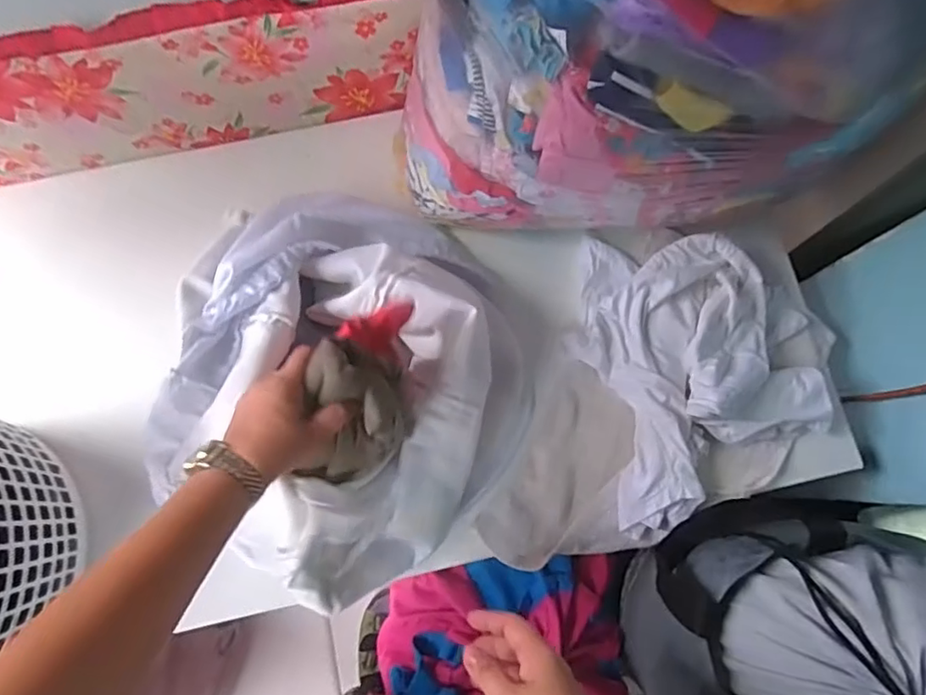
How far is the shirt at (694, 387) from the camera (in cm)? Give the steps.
Edges: (661, 248), (661, 538)
Actual span ≈ 34.6 cm
Apparent span = 538 − 248 = 290 px
Focal length ≈ 600 px
Distance = focal length × actual span ÷ apparent span = 600 × 34.6 ÷ 290 = 71.6 cm
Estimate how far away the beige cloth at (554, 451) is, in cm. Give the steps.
Edges: (607, 386), (514, 568)
Actual span ≈ 24.4 cm
Apparent span = √((607 − 514)² + (568 − 386)²) = 204 px
Distance = focal length × actual span ÷ apparent span = 600 × 24.4 ÷ 204 = 71.8 cm
